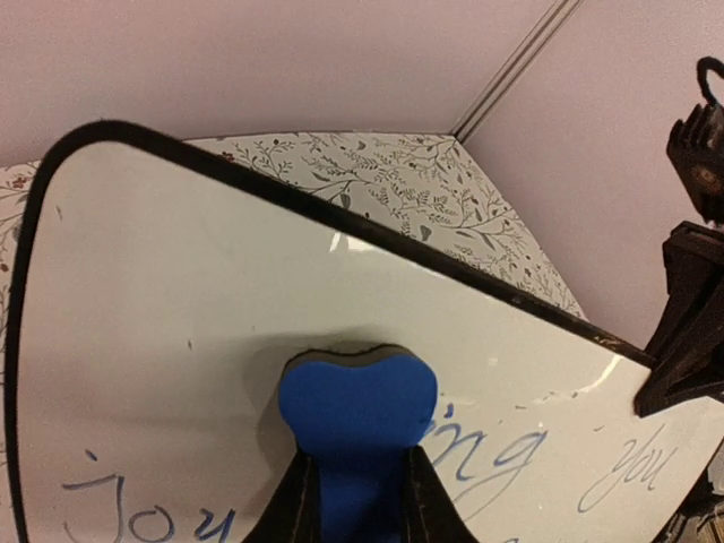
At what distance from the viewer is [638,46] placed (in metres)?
0.463

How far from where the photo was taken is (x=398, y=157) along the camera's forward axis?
59.3cm

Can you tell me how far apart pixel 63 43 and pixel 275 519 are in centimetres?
38.7

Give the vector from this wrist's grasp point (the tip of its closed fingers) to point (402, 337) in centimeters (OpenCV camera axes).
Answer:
(1.1, -3.3, 0.9)

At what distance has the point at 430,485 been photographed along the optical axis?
7.2 centimetres

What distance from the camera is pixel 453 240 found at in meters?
0.535

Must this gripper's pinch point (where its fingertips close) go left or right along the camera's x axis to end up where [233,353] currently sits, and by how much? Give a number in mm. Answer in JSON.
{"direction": "left", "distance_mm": 33}

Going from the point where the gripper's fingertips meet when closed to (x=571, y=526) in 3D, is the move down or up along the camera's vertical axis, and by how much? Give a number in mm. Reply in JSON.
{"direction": "down", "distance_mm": 83}

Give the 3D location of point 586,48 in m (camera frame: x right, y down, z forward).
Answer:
(0.410, -0.393, 0.534)

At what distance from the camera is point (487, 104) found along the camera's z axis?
696mm

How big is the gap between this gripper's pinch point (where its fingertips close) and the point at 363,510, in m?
0.014

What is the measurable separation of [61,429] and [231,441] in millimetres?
57

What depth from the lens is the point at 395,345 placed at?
10.1 centimetres

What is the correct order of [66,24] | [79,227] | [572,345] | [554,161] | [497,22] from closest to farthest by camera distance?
[79,227] < [572,345] < [66,24] < [497,22] < [554,161]

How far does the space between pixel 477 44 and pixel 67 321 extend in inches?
26.44

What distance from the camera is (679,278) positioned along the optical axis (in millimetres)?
148

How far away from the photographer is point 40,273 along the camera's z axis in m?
0.078

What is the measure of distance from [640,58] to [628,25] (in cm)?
6.5

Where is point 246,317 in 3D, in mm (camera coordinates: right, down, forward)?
(-28, 13, 94)

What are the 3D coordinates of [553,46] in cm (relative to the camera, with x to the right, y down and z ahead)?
(36.5, -41.1, 57.8)

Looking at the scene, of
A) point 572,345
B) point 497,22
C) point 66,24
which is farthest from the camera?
point 497,22

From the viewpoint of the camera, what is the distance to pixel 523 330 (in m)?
0.111

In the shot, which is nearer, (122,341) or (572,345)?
(122,341)

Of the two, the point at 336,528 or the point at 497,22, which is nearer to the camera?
the point at 336,528

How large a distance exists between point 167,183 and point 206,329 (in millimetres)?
38

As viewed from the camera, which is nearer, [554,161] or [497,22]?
[497,22]

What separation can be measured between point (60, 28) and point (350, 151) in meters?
0.405
